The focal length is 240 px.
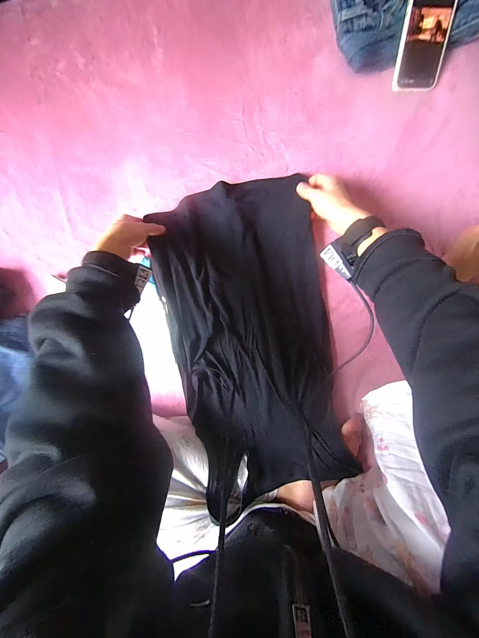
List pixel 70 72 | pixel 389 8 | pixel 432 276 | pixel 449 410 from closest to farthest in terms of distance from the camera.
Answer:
pixel 449 410 < pixel 432 276 < pixel 389 8 < pixel 70 72

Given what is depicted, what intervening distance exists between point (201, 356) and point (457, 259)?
52.5 centimetres

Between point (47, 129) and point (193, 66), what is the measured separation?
32.1cm

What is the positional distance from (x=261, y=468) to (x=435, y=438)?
14.03 inches

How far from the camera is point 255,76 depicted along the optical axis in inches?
18.55

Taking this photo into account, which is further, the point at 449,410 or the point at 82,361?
the point at 82,361

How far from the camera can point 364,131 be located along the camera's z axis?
1.526 feet

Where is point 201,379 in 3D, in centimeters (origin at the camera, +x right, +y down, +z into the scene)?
(-7.7, 12.3, 49.1)

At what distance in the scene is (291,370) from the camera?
1.617 feet

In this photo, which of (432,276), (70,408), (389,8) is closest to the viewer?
(70,408)

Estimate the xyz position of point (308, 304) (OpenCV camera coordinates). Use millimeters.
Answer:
(137, -29, 478)

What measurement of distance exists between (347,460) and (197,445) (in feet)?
0.940

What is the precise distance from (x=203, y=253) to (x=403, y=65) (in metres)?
0.507

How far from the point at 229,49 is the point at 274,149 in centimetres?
20.9

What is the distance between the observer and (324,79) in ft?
1.527

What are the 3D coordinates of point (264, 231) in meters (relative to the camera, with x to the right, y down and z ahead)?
(0.048, -0.168, 0.466)

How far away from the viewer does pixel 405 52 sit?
44.0 cm

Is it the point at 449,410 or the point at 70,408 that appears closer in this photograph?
the point at 449,410

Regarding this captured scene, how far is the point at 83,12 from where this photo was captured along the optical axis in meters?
0.480

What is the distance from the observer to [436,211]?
1.524 feet

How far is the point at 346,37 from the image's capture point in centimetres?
43.4

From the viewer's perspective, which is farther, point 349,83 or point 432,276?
point 349,83

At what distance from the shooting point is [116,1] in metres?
0.474
